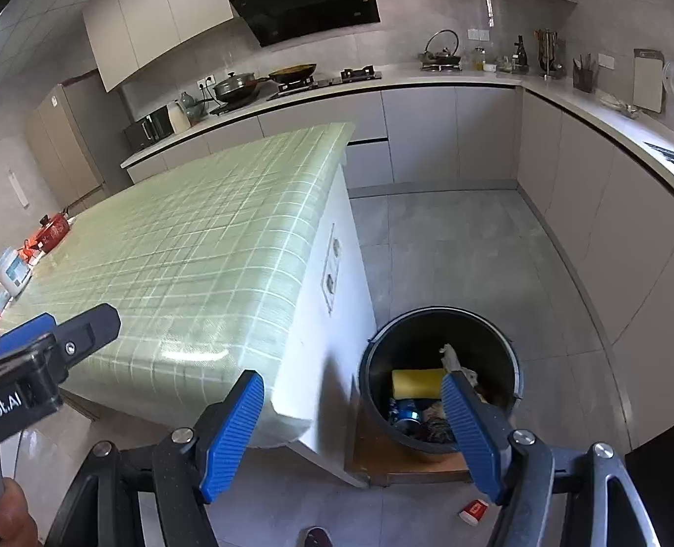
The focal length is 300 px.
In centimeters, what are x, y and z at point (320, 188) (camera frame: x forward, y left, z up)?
(49.0, 2.7, 14.1)

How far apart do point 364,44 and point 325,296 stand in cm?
206.7

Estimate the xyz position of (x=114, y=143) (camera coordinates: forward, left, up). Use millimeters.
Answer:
(1936, 1953, 1182)

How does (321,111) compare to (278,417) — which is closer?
(278,417)

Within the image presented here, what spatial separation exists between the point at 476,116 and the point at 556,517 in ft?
6.596

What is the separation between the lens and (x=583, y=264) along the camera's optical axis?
105.1cm

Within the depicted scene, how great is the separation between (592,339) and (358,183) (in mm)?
1698

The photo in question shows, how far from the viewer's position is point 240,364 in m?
0.256

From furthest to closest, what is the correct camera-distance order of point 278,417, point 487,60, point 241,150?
point 487,60
point 241,150
point 278,417

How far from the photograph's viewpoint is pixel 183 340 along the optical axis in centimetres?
28.5

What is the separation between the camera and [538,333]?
3.496 ft

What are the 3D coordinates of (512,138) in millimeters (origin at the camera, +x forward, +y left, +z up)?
(1555, -1092, 884)

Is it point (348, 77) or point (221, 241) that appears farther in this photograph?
point (348, 77)

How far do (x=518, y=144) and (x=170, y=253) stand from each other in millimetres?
1995

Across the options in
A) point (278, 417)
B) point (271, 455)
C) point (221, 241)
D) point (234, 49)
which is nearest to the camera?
point (278, 417)

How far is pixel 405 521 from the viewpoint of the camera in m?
0.737

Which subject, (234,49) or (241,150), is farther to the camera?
(234,49)

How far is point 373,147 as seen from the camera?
71.07 inches

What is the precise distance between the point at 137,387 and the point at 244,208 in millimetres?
302

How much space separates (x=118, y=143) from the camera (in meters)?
1.981

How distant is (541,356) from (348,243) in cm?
90.7

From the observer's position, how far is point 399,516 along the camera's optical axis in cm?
75.5

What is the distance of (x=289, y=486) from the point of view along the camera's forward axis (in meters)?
0.903
